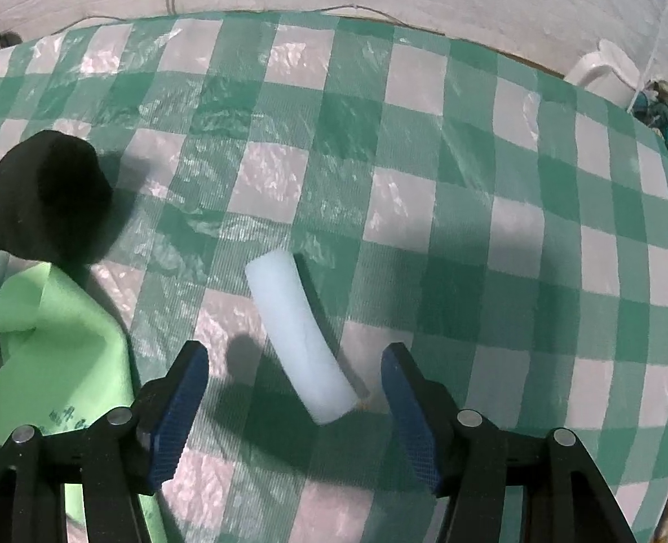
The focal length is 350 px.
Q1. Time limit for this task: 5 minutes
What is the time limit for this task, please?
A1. 5 minutes

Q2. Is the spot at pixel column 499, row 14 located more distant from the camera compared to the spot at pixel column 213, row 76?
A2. yes

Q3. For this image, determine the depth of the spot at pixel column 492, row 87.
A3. 6.1 inches

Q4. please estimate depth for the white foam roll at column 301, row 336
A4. 5.4 inches

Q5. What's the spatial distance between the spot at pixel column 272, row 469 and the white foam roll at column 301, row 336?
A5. 2.3 inches

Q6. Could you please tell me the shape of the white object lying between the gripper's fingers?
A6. A slightly curved cylinder

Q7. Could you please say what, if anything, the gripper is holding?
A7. The gripper isn't holding anything; its fingers are open.

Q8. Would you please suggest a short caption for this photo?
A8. Gripper above a checkered tablecloth

